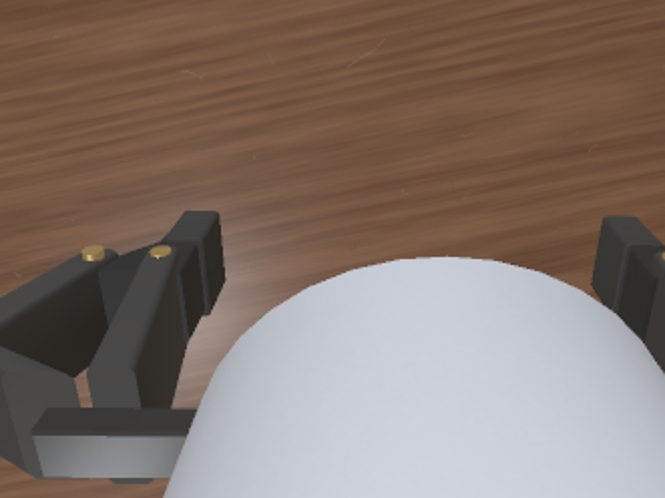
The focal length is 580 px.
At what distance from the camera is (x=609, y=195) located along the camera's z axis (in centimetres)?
27.0

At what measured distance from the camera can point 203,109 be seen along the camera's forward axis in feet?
0.853

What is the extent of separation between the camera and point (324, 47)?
0.245 m

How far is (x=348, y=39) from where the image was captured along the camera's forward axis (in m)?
0.243

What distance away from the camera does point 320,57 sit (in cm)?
24.7

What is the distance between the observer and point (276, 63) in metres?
0.249

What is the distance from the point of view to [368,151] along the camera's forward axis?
265 mm
